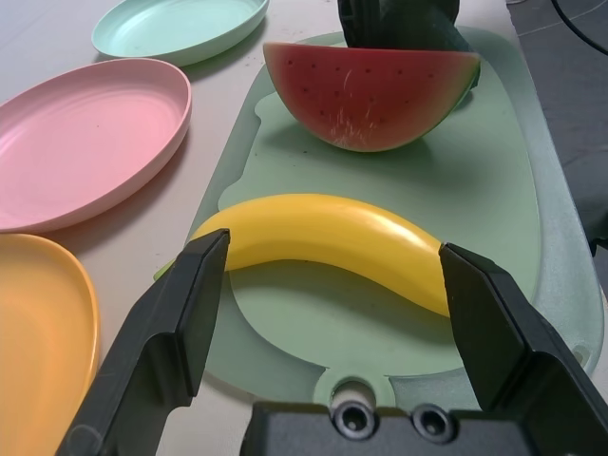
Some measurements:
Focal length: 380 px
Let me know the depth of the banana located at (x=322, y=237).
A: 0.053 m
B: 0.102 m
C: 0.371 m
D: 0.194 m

D

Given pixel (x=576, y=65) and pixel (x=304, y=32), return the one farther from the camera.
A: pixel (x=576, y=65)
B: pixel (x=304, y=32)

A

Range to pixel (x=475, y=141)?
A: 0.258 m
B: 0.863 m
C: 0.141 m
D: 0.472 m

A

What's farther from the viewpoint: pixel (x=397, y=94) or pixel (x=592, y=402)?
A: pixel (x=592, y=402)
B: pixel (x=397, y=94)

B

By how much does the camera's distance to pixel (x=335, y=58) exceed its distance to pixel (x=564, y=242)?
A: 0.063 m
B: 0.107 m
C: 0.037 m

C

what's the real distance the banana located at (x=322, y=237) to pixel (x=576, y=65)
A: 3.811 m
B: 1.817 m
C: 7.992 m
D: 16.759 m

B

